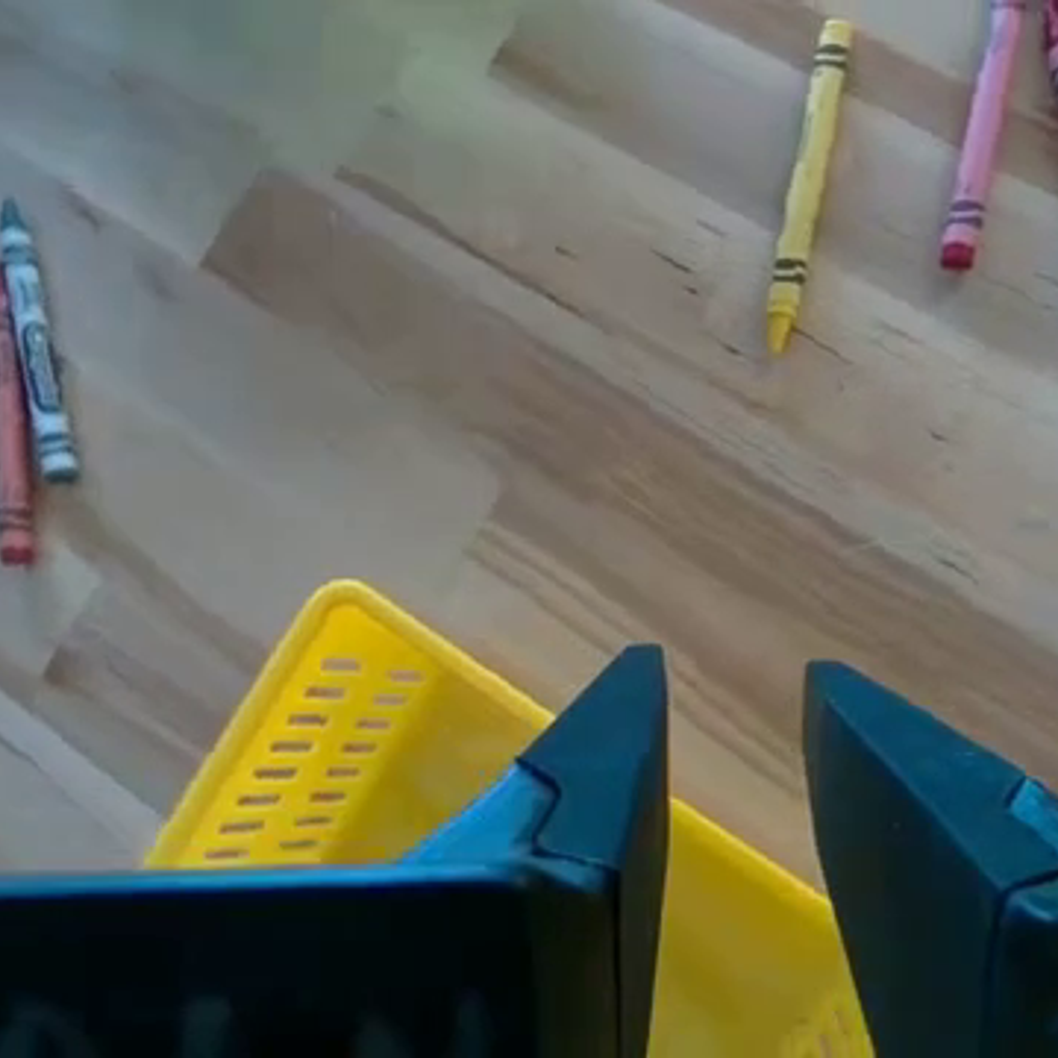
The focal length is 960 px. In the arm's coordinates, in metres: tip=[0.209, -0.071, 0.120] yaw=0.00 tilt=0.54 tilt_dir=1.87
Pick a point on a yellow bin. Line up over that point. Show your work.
Yellow bin: at (342, 747)
Where the gripper would land: (806, 686)
Gap right in the picture ≈ -0.111 m
Gap up in the picture ≈ -0.015 m
Picture right, in the arm's axes = (cos(yaw), sin(yaw)) = (cos(0.00), sin(0.00)) = (1.000, 0.000)
Picture up, in the arm's axes = (-sin(yaw), cos(yaw)) = (0.000, 1.000)
Move = gap right · picture right + gap up · picture up = -0.111 · (1.000, 0.000) + (-0.015) · (0.000, 1.000) = (-0.111, -0.015) m
New position = tip + move = (0.209, -0.071) + (-0.111, -0.015) = (0.098, -0.086) m
Length of the move = √((-0.111)² + (-0.015)²) = 0.112 m
Already lined up (within 0.02 m)? 0.112 ≥ 0.02, so no
